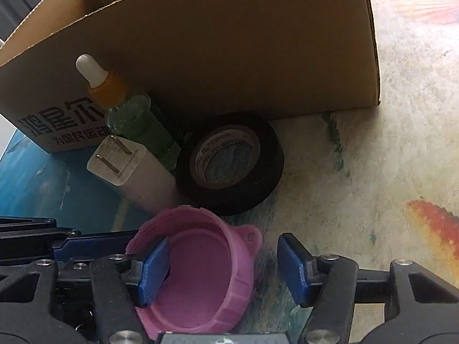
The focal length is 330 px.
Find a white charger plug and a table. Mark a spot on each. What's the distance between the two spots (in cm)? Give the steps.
White charger plug: pixel (133, 179), depth ~ 18.4 cm
Table: pixel (452, 125), depth ~ 16.8 cm
Gap across the image ~ 19.3 cm
Depth gap = 18.4 - 16.8 = 1.6 cm
Straight-line distance = sqrt(gap across the image**2 + depth gap**2) = sqrt(19.3**2 + 1.6**2) = 19.4 cm
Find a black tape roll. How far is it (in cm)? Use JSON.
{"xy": [232, 161], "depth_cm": 21.3}
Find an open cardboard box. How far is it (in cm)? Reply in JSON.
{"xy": [228, 35], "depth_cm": 16.9}
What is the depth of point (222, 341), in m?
0.06
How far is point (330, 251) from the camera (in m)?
0.16
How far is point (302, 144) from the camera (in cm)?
20.6
